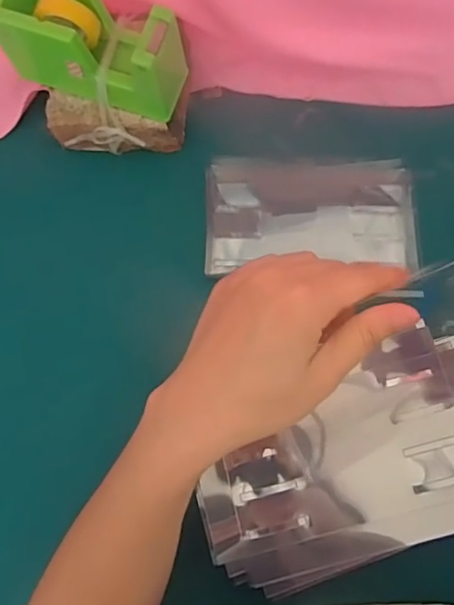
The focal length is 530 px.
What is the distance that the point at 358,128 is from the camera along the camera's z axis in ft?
1.550

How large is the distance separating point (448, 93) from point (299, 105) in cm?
13.6

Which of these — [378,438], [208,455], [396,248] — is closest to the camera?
[208,455]

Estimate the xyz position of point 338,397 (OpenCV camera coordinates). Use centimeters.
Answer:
(8.6, 7.1, 40.9)

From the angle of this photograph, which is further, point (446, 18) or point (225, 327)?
point (446, 18)

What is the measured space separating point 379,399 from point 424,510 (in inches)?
3.20

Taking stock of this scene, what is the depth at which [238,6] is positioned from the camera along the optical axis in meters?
0.399

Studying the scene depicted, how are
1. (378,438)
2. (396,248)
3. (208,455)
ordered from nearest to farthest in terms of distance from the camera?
(208,455), (378,438), (396,248)

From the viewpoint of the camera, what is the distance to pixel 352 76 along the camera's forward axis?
1.576 ft

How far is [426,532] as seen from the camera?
0.380 m

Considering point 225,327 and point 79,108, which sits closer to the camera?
point 225,327

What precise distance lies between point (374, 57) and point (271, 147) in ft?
0.388

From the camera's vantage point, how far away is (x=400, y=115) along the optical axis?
0.462 meters

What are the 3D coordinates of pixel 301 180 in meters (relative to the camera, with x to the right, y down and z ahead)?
(0.067, -0.111, 0.469)

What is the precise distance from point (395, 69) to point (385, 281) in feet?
0.975

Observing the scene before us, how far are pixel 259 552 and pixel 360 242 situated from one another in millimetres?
250

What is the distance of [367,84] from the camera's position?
0.476m

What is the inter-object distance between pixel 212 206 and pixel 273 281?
232mm

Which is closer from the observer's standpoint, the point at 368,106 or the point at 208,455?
the point at 208,455

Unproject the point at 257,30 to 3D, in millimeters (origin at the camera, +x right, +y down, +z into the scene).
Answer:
(25, -222, 420)

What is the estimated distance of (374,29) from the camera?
1.428ft

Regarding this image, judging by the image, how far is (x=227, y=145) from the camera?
481 mm

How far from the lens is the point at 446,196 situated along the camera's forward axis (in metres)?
0.466
